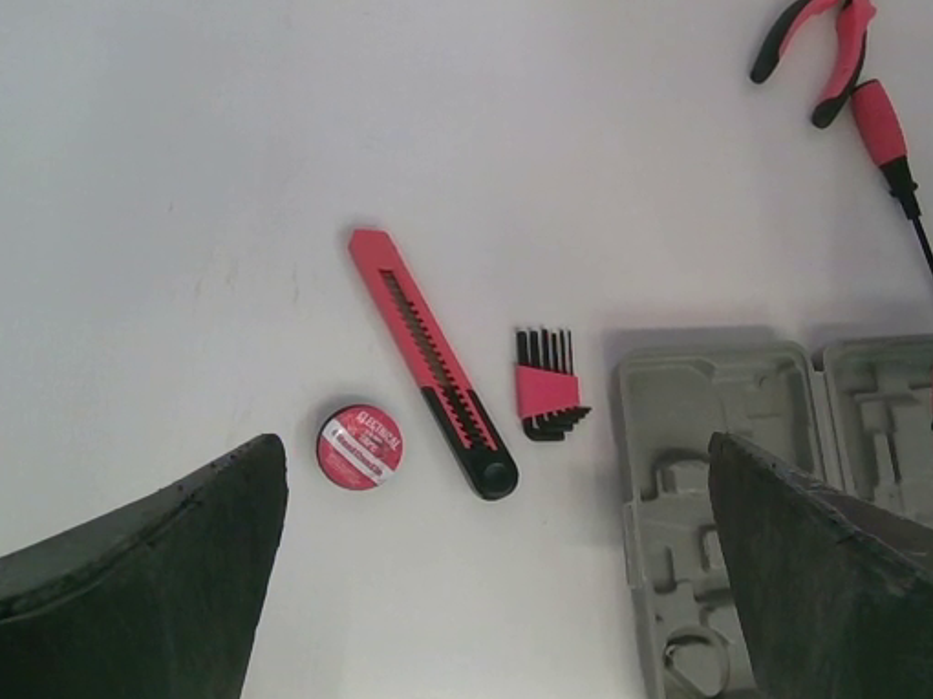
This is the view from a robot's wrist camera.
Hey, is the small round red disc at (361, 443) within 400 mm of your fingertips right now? Yep
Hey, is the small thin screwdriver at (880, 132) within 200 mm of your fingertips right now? Nope
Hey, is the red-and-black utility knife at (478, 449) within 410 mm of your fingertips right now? Yep
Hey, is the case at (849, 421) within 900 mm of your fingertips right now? Yep
